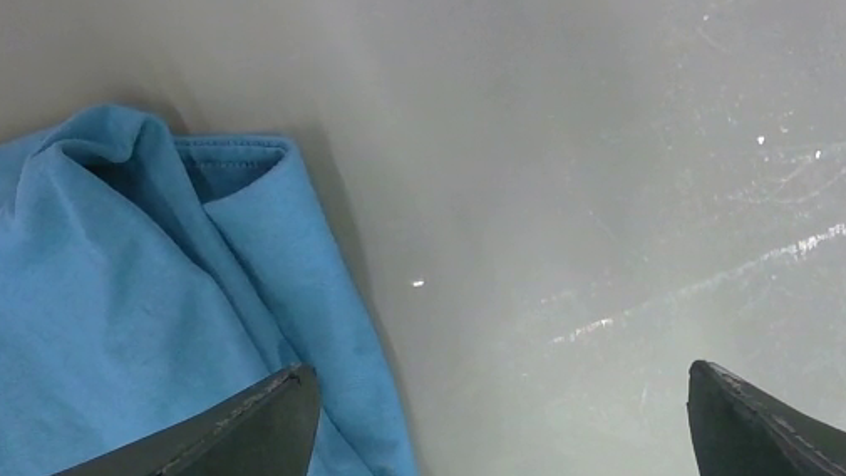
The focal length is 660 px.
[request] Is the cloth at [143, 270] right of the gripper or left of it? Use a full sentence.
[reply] Compared with the jaws, the cloth at [143, 270] is off to the left.
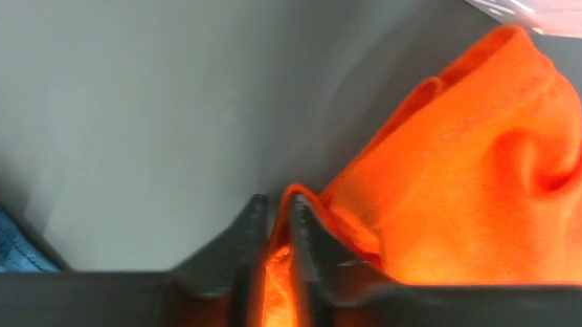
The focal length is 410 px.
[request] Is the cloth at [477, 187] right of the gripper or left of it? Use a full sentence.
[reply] Compared with the jaws, the cloth at [477, 187] is off to the right.
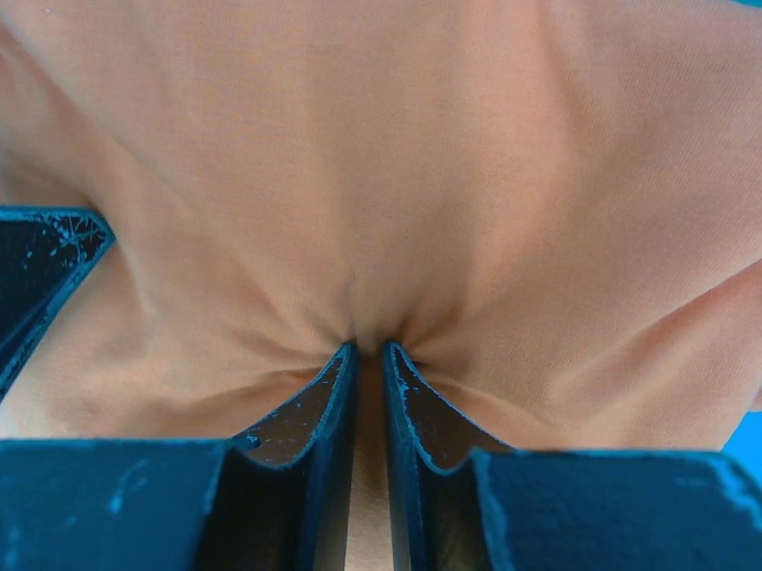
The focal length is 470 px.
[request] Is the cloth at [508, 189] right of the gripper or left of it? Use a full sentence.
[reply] Compared with the jaws, the cloth at [508, 189] is off to the right.
